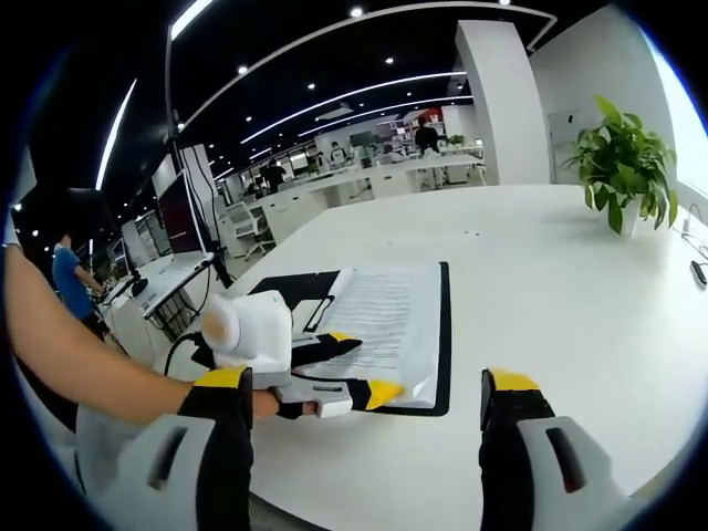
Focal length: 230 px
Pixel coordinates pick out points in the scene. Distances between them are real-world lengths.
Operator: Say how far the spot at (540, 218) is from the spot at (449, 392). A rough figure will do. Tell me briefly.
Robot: Around 0.60 meters, point to point.
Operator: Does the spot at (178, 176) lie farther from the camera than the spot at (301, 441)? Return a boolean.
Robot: True
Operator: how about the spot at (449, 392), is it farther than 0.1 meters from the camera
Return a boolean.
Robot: True
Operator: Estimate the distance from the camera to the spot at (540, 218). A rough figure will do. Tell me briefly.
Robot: Close to 0.53 meters.
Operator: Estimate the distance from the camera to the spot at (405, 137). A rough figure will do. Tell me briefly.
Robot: 4.55 meters, roughly.
